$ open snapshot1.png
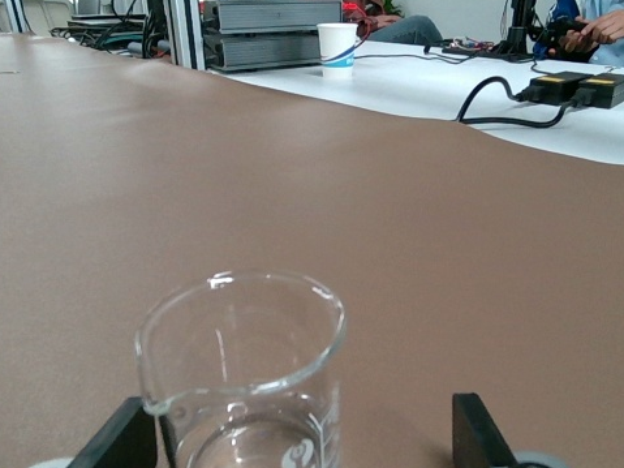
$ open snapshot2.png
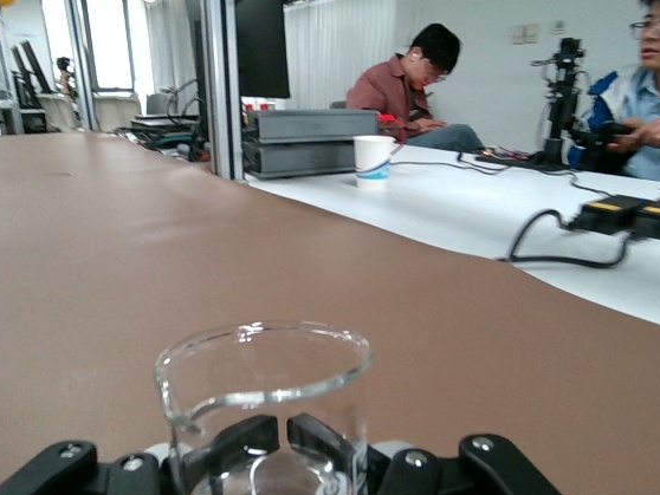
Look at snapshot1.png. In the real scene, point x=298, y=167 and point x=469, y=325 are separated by 222mm, point to point.
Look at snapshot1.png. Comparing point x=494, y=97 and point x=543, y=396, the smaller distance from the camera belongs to point x=543, y=396.
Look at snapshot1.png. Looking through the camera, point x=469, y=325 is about 210mm away.
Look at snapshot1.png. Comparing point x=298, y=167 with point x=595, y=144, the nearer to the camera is point x=298, y=167.
